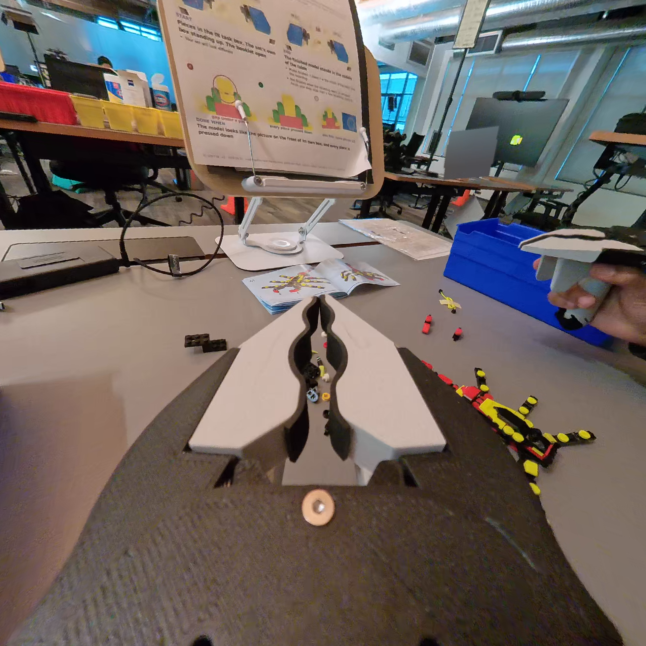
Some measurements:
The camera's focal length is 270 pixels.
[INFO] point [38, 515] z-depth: 16 cm
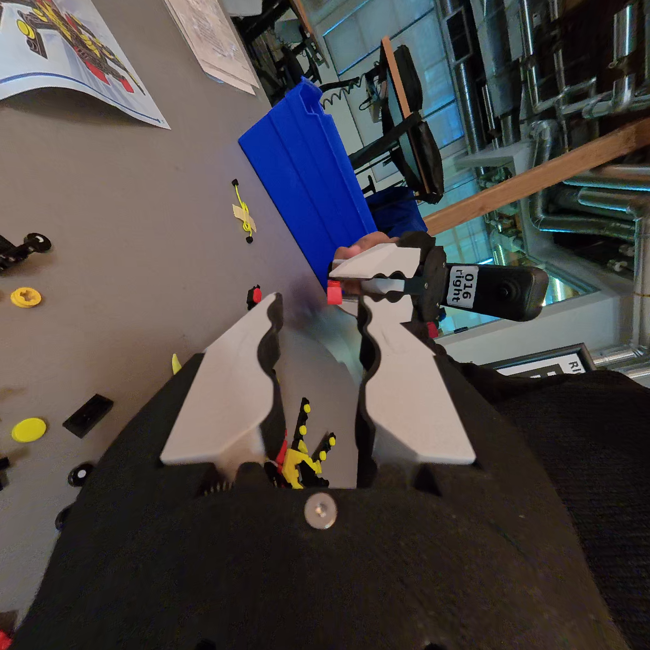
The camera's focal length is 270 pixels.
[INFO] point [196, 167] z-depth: 24 cm
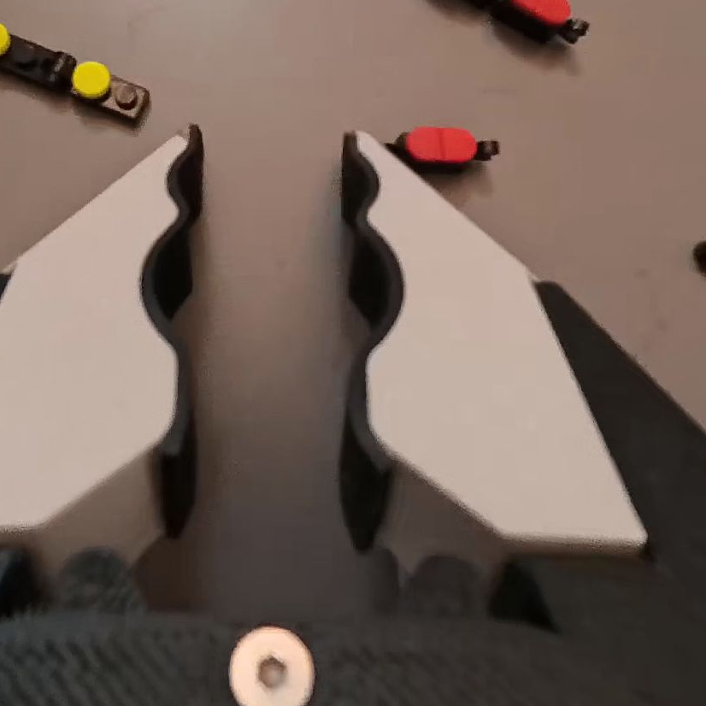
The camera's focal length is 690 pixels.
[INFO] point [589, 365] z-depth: 9 cm
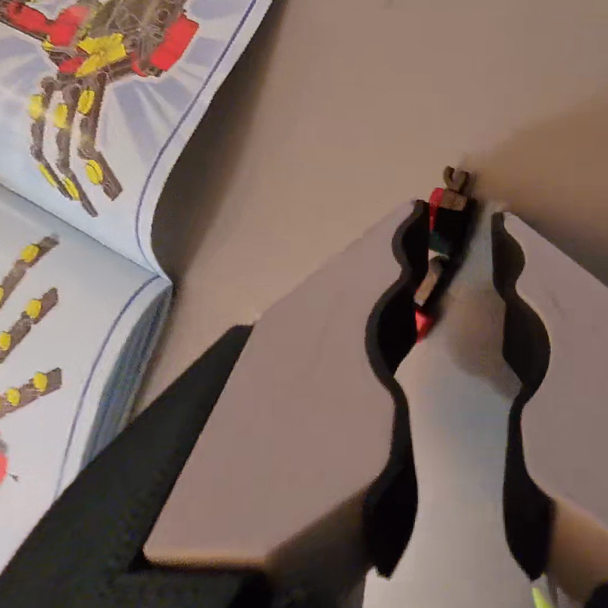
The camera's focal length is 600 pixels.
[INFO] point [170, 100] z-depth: 18 cm
